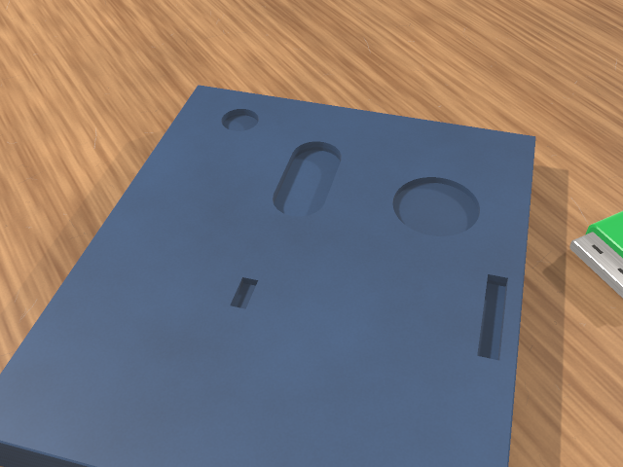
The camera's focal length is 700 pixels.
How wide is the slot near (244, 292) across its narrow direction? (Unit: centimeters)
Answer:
around 0.6 cm
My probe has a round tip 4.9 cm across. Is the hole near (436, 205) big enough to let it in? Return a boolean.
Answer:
false
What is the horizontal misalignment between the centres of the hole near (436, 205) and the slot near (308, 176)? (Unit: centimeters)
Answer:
around 5.4 cm
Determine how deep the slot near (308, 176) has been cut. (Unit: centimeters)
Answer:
around 0.5 cm
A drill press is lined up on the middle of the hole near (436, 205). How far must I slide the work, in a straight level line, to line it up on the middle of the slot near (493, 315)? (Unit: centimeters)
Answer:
around 5.7 cm
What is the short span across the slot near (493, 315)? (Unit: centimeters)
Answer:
around 0.7 cm
